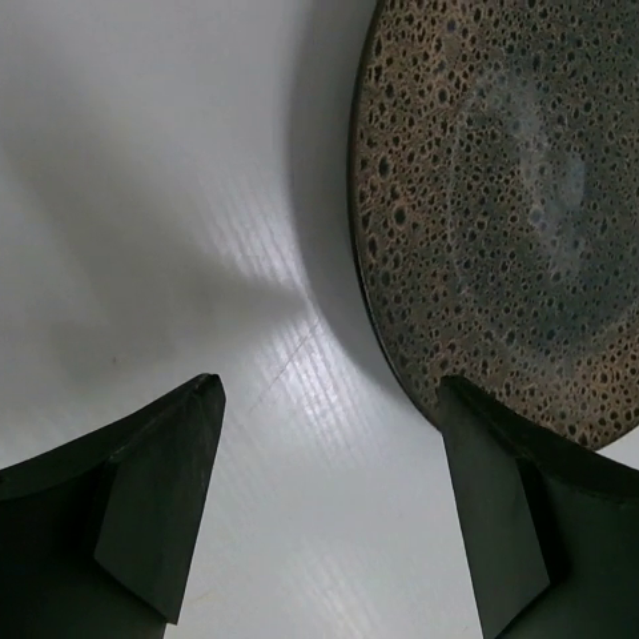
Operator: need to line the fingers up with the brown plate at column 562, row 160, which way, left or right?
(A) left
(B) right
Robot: (B)
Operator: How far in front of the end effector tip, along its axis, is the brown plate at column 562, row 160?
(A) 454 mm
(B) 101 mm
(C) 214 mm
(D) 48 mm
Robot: (B)
